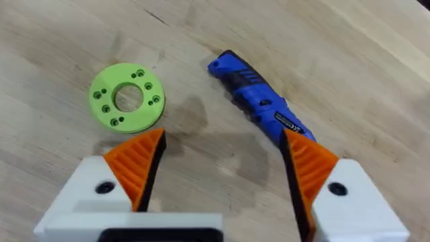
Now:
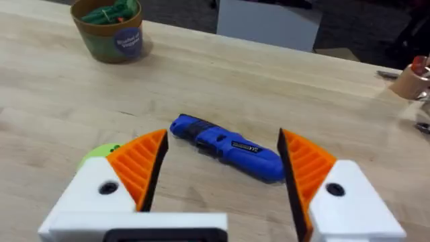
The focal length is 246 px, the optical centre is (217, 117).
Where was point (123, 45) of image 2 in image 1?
out of view
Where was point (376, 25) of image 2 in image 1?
out of view
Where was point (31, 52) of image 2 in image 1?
out of view
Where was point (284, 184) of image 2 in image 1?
hidden
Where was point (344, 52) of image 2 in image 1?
out of view
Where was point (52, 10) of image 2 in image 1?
out of view
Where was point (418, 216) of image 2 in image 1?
out of view
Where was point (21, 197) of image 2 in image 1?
out of view
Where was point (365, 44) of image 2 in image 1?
out of view
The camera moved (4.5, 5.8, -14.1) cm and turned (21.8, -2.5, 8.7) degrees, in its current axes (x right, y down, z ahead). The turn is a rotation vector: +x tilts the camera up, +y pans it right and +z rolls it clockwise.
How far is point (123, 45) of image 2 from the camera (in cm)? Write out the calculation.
Same point in image 1: out of view, so can't triangulate
Depth ≈ 49.6 cm
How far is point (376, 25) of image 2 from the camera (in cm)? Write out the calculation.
Same point in image 1: out of view, so can't triangulate
Depth ≈ 210.9 cm
